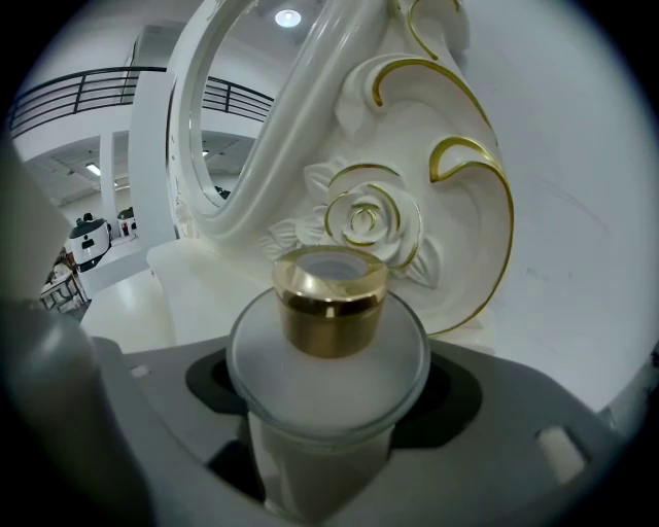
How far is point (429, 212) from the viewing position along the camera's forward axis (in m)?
0.08

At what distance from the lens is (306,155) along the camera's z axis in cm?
10.4

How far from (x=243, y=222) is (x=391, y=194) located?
0.15m

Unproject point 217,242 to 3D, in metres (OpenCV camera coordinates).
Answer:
(-0.204, -0.033, 0.245)

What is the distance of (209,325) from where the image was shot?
138 mm

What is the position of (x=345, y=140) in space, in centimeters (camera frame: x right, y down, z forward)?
(1.0, -8.2, 9.0)

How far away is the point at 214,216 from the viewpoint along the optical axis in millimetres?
198

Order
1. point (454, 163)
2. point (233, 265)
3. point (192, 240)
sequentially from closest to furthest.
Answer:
point (454, 163) < point (233, 265) < point (192, 240)

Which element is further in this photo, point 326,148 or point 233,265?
point 233,265

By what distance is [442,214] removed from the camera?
0.08 metres

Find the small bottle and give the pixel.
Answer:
[326,355]

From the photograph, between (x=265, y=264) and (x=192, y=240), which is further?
(x=192, y=240)

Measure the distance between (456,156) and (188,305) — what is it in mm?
300

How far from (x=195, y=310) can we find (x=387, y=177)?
24.4 cm

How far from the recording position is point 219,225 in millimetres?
192

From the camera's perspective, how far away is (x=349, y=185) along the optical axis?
0.09 meters

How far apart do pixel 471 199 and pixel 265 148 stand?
150 millimetres

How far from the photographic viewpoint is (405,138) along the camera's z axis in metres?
0.07
